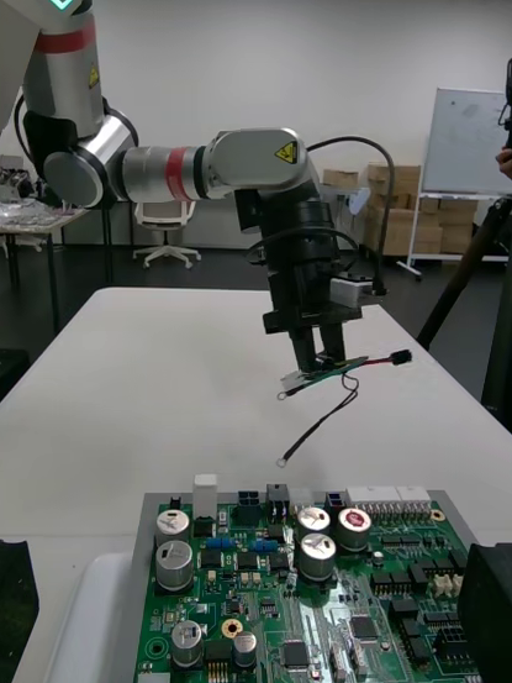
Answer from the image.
How far does the camera sit from point (205,209)?
(1) 1.139 m
(2) 10.860 m
(3) 2.415 m
(4) 5.121 m

(4)

Who is nearer to the camera, point (121,503) or point (402,33)?
(1) point (402,33)
(2) point (121,503)

(2)

What's farther from the viewpoint: point (221,467) or point (136,4)?
(1) point (221,467)
(2) point (136,4)

(2)

Okay, point (177,484) versus point (257,322): which one's closer to the camera?
(1) point (257,322)
(2) point (177,484)

(2)

dist point (402,33) to point (136,4)?
(1) 2.712 m
(2) 1.373 m

(1)

